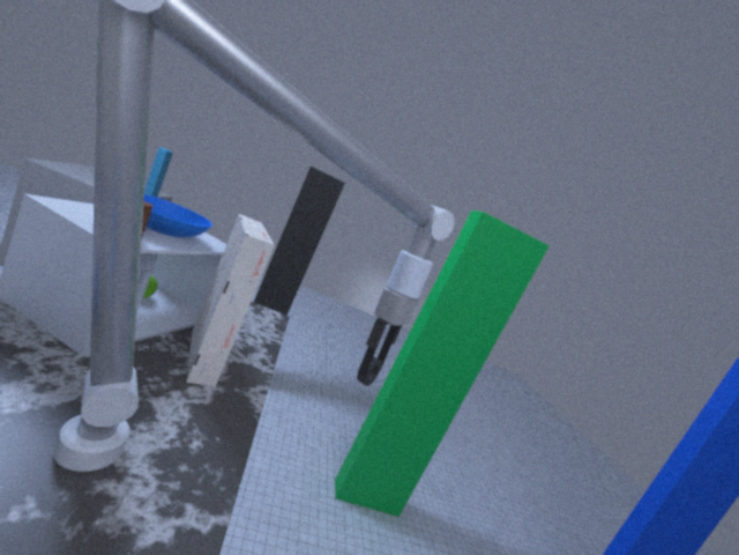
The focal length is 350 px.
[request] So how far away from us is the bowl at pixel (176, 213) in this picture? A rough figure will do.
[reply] 85 centimeters
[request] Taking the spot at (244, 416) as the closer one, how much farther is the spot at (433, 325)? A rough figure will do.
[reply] 98 centimeters
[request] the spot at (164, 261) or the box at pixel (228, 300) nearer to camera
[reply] the box at pixel (228, 300)
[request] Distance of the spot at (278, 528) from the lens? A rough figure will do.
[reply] 150 centimeters
